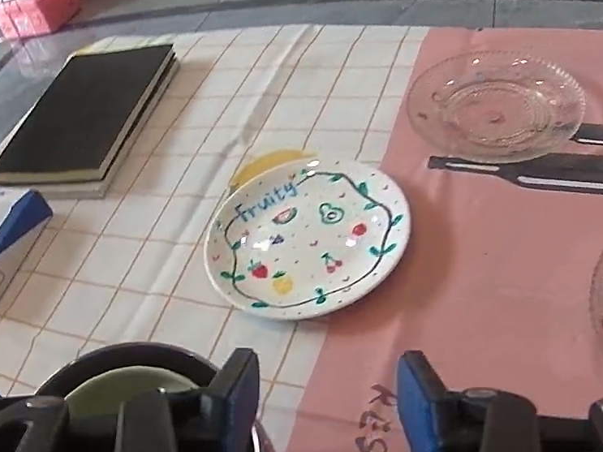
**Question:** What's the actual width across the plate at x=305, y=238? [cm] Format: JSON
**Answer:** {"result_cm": 14.2}

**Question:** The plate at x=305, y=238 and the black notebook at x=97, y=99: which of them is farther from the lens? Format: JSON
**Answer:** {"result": "black notebook"}

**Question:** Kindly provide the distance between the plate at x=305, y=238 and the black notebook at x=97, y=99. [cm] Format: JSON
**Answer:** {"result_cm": 29.6}

